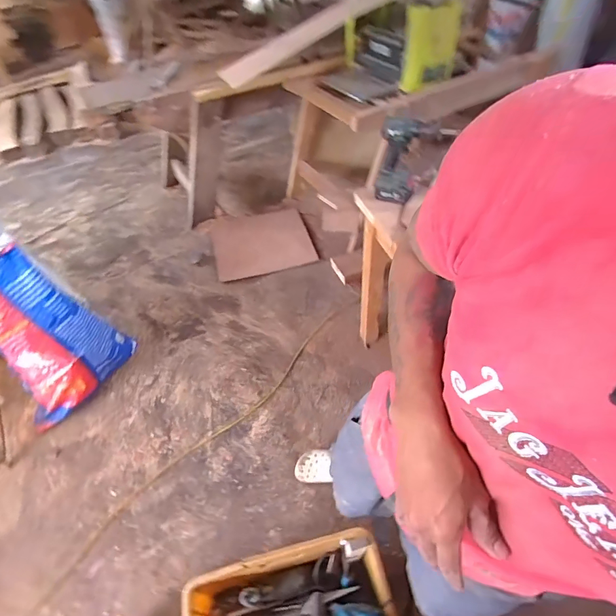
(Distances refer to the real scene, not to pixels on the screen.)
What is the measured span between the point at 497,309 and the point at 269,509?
1315 mm

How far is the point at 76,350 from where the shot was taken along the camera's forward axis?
1.461 meters

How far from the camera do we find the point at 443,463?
0.354m

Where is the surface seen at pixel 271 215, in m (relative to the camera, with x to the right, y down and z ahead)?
(-0.221, -0.566, 2.399)

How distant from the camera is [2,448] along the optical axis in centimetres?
146.9

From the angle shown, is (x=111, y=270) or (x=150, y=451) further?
(x=111, y=270)

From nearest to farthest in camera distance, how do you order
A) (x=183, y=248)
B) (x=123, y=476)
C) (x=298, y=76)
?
(x=123, y=476) → (x=298, y=76) → (x=183, y=248)

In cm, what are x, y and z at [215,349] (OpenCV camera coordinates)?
(-42.2, 19.1, 178.9)

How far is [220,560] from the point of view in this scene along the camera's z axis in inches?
48.74

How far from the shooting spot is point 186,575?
1.222 meters

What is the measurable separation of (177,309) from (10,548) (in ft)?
3.529

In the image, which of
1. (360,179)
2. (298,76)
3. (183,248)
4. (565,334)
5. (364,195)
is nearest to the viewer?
(565,334)

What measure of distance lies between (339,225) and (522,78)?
3.616 feet

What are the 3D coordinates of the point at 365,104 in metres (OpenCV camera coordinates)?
(0.265, -0.941, 1.824)

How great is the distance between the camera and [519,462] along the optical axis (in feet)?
0.925

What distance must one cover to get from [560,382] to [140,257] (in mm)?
2188

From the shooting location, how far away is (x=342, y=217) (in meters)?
1.950

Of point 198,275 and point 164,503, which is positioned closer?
point 164,503

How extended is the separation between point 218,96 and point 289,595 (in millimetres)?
2145

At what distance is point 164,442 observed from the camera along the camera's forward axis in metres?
1.498

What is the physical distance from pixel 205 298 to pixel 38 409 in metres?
0.834

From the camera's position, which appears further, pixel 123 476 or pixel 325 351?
pixel 325 351

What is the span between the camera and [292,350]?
1679 millimetres
